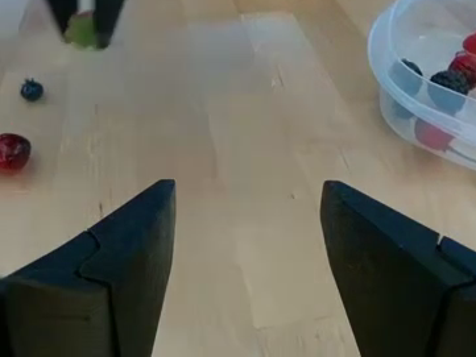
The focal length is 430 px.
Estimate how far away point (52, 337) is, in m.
0.04
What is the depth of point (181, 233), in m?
0.21
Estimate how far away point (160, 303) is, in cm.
8.9
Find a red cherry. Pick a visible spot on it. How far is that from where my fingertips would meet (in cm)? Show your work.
Where the fingertips would meet: at (251, 199), depth ~ 11.0 cm
Red cherry: at (11, 148), depth ~ 23.3 cm
Forward = object depth - fingertip depth = 23.3 - 11.0 = 12.3 cm
Right of the fingertips ~ -12.0 cm
Down from the fingertips ~ -0.6 cm
Straight-line distance = sqrt(forward**2 + right**2 + down**2) = sqrt(12.3**2 + (-12.0)**2 + (-0.6)**2) = 17.2 cm
